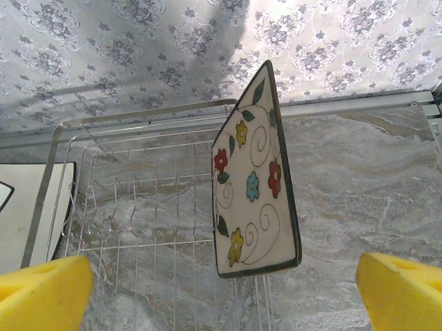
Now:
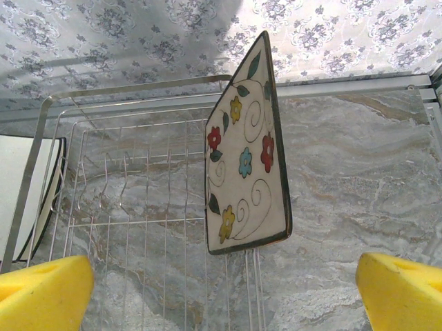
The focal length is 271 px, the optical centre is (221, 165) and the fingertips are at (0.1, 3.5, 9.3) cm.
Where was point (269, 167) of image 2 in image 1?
[276, 193]
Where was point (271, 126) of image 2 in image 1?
[277, 153]
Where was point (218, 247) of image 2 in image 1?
[228, 270]
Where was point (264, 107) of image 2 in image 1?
[270, 133]
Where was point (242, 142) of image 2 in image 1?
[248, 166]
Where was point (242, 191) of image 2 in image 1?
[250, 214]
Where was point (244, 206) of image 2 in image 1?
[253, 230]
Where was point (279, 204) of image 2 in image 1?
[288, 230]
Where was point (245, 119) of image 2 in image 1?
[251, 143]
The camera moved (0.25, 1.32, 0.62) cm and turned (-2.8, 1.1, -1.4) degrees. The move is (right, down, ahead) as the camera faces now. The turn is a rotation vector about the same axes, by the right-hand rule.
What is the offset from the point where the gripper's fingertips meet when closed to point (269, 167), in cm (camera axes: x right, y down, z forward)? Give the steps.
Match in image 1: (276, 193)
Lens distortion: small
Corrected for the turn = (276, 193) rotated by (2.8, -1.1, 1.4) degrees = (270, 181)
Disparity in y = 181 - 167 = 14 px
Pixels from centre = 181 - 165 = 16 px
Depth = (focal length * move down - pixels from centre * move ahead) / disparity = (271 * 1.32 - 16 * 0.62) / 14 = (357.72 - 9.92) / 14 = 347.8 / 14 = 24.8 cm
Right of the camera = (x - centre x) * depth / focal length = (269 - 221) * 24.8 / 271 = 4.4 cm
Down from the camera = (y - centre y) * depth / focal length = (167 - 165) * 24.8 / 271 = 0.2 cm
Offset = (right, down, depth) - fingertips = (4.4, 0.2, 24.8) - (0.1, 3.5, 9.3) = (4.3, -3.3, 15.5) cm
Between the fingers? no
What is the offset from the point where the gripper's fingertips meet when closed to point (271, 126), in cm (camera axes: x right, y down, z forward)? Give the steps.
Match in image 1: (277, 153)
Lens distortion: small
Corrected for the turn = (277, 153) rotated by (2.8, -1.1, 1.4) degrees = (272, 141)
Disparity in y = 141 - 126 = 15 px
Pixels from centre = 141 - 165 = -24 px
Depth = (focal length * move down - pixels from centre * move ahead) / disparity = (271 * 1.32 - (-24) * 0.62) / 15 = (357.72 - (-14.88)) / 15 = 372.6 / 15 = 24.8 cm
Right of the camera = (x - centre x) * depth / focal length = (271 - 221) * 24.8 / 271 = 4.6 cm
Down from the camera = (y - centre y) * depth / focal length = (126 - 165) * 24.8 / 271 = -3.6 cm
Offset = (right, down, depth) - fingertips = (4.6, -3.6, 24.8) - (0.1, 3.5, 9.3) = (4.5, -7.1, 15.5) cm
Between the fingers? no
